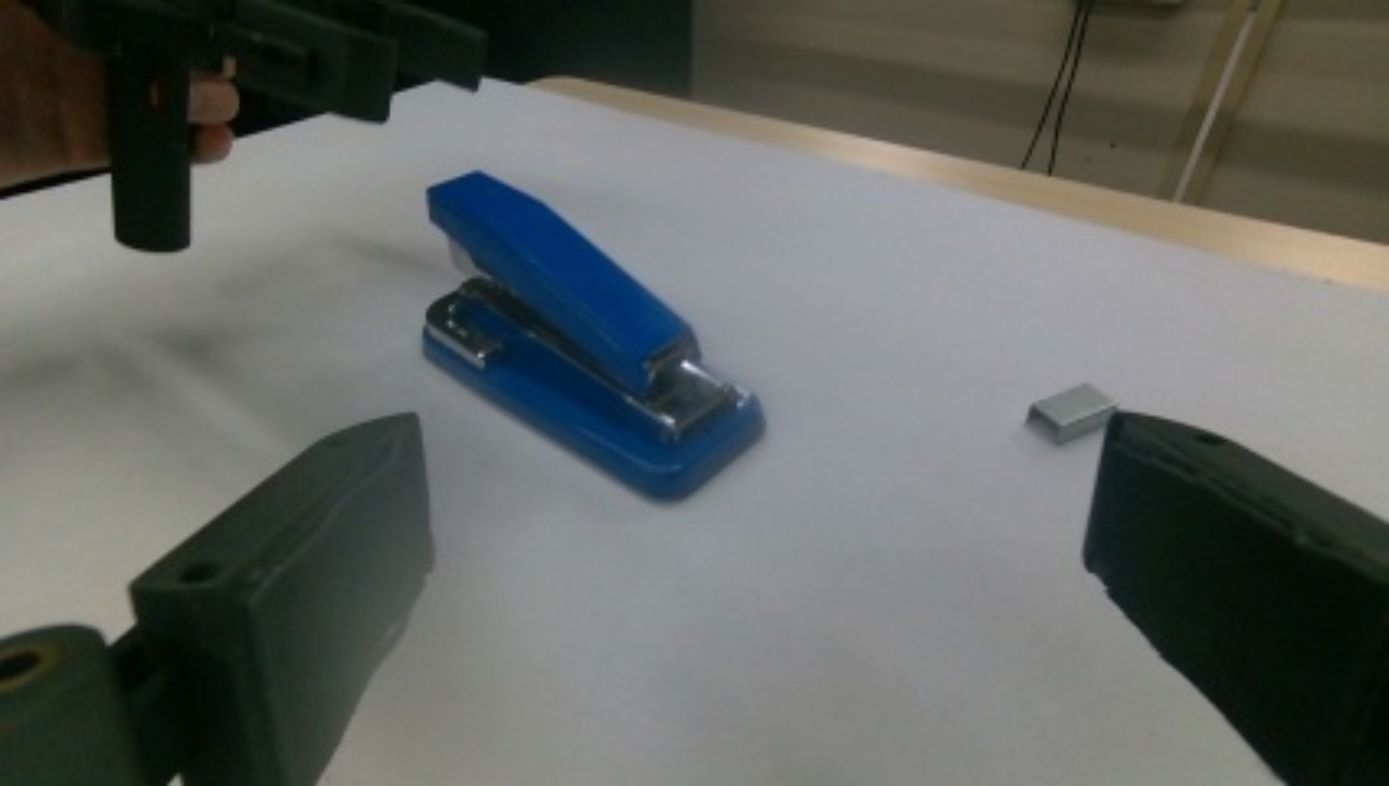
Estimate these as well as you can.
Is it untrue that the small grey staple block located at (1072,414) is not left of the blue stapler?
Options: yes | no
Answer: no
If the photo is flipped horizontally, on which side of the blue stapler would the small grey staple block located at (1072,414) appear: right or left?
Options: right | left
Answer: left
